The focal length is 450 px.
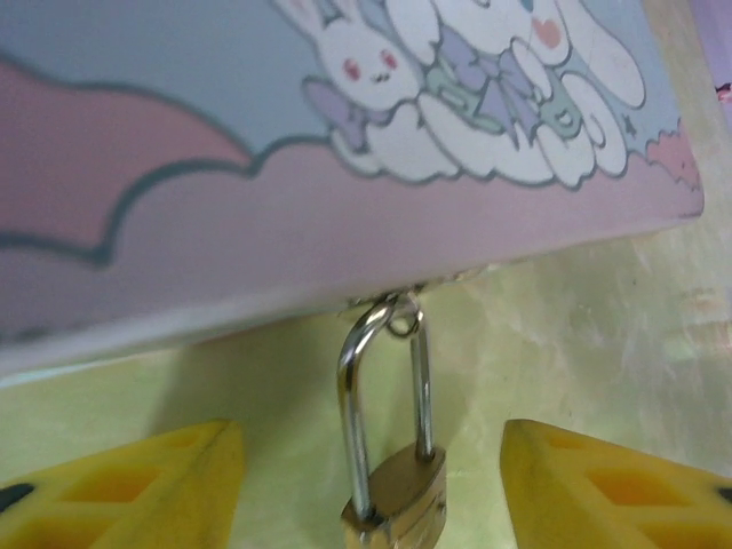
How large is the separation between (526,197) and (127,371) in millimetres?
84

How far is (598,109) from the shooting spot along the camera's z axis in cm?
8.5

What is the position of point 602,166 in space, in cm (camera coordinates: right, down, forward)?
(4.2, -1.9, 7.9)

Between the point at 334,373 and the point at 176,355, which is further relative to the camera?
the point at 334,373

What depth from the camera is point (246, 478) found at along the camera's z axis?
0.102m

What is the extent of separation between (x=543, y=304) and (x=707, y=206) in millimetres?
298

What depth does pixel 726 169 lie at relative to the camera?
45.9 cm

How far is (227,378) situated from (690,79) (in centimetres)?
56.0

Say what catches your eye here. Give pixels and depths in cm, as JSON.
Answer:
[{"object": "padlock", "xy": [395, 509], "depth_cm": 9.8}]

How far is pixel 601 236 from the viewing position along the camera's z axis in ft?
0.242

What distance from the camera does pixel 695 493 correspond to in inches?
2.47

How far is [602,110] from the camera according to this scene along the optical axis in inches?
3.38

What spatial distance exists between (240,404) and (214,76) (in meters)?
0.085

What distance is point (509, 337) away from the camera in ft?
0.564

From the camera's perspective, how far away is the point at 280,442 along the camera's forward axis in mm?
109

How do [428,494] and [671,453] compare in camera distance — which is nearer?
[428,494]

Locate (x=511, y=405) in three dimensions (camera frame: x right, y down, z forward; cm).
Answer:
(5.3, 4.8, 16.3)

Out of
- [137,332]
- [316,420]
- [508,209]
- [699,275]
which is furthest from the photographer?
[699,275]
